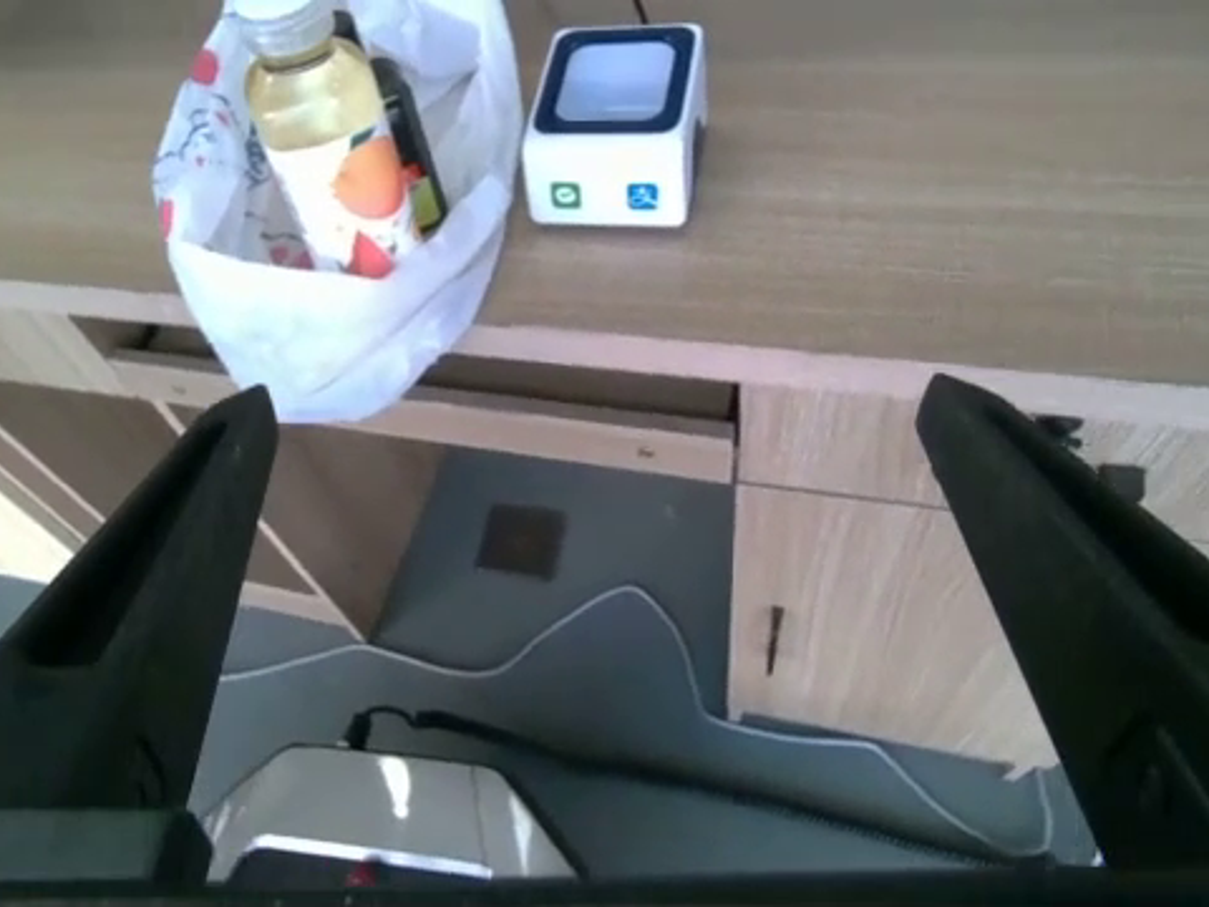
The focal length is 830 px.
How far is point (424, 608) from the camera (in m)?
1.164
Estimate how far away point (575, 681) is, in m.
1.063
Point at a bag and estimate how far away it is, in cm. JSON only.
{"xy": [326, 336], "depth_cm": 42.8}
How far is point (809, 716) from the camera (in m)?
0.898
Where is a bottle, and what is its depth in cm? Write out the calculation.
Location: (316, 102)
Edges: (268, 153), (384, 112)
Size in pixels = sqrt((384 - 268)**2 + (153 - 112)**2) = 123 px
Actual size ~ 5.8 cm
Distance from the camera = focal length * actual size / size in pixels = 830 * 5.8 / 123 = 39.1 cm
